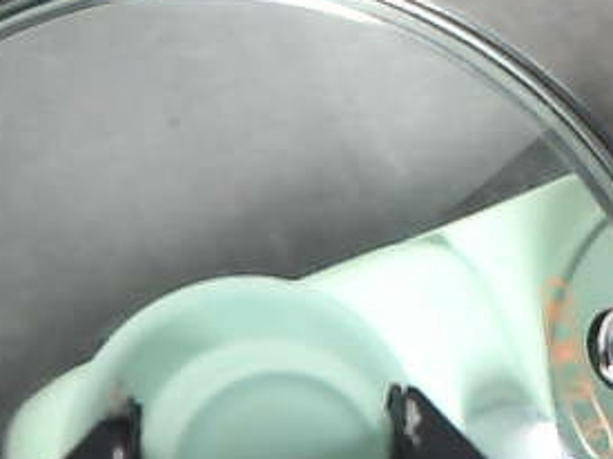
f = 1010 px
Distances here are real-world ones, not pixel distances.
Could you work out the distance between pixel (146,221) and pixel (585,228)? No need to be exact. Spell it out.
Seventeen centimetres
Judging from the image, how far is pixel (342,317) from pixel (183,250)? No need to be exact. Spell it out.
Thirty centimetres
Compute the depth of pixel (110,404) in camera coordinates. No need to be exact. Spell it out.
Twelve centimetres
Of pixel (304,266) and pixel (342,317), which one is farther from the camera?
Pixel (304,266)
